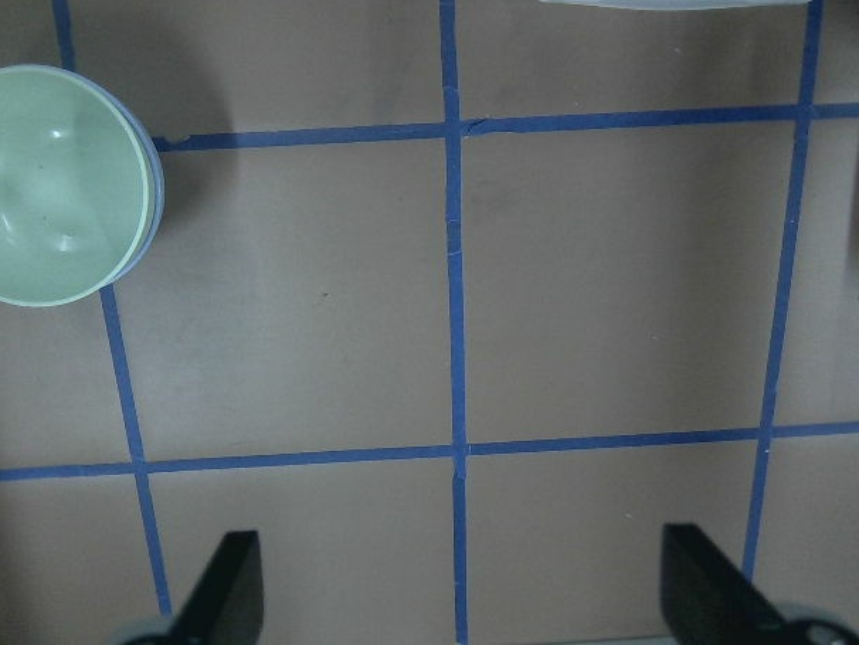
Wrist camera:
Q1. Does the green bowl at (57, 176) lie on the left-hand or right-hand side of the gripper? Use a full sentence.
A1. Compared with the jaws, the green bowl is off to the left.

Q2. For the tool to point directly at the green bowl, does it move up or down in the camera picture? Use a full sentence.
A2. Per the wrist feed, pointing the jaws at the green bowl needs a move up.

